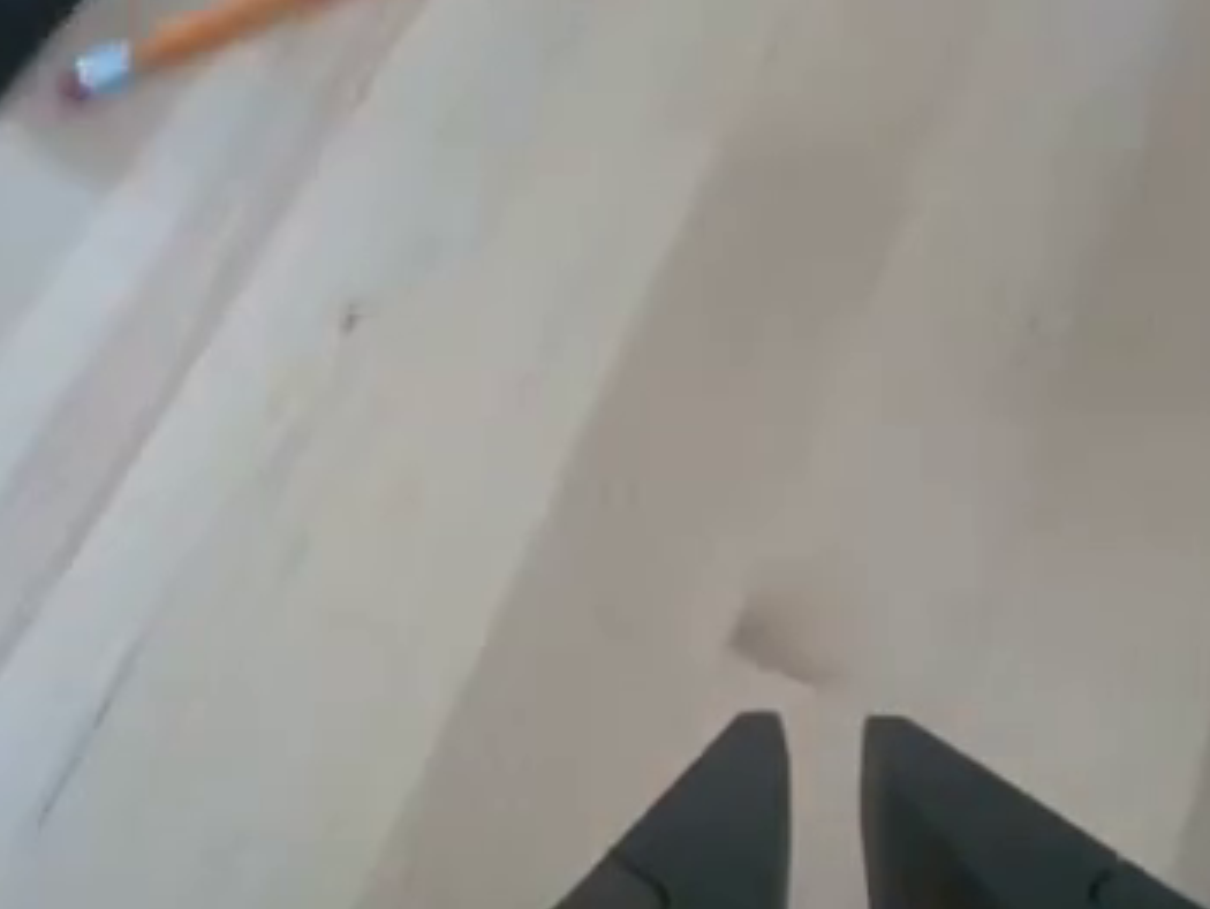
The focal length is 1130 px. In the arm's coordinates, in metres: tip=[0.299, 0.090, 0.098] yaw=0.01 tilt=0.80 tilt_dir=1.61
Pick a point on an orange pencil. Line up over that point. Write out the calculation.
Orange pencil: pixel (198, 32)
Spot straight below the gripper: (807, 799)
Gap right in the picture ≈ -0.143 m
Gap up in the picture ≈ 0.226 m
Picture right, in the arm's axes = (cos(yaw), sin(yaw)) = (cos(0.01), sin(0.01)) = (1.000, 0.010)
Picture up, in the arm's axes = (-sin(yaw), cos(yaw)) = (-0.010, 1.000)
Move = gap right · picture right + gap up · picture up = -0.143 · (1.000, 0.010) + 0.226 · (-0.010, 1.000) = (-0.145, 0.225) m
New position = tip + move = (0.299, 0.090) + (-0.145, 0.225) = (0.154, 0.315) m
Length of the move = √((-0.145)² + 0.225²) = 0.268 m
Lined up to begin with (within 0.02 m)? 0.268 ≥ 0.02, so no
